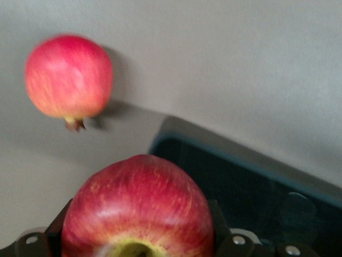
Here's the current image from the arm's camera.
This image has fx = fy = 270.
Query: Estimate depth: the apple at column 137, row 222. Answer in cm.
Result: 10.8 cm
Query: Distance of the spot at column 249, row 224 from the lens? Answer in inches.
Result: 12.8 in
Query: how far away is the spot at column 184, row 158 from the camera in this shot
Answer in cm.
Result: 30.0 cm
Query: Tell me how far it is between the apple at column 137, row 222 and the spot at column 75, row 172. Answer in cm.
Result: 22.7 cm
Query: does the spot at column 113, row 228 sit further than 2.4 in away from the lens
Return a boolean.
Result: true
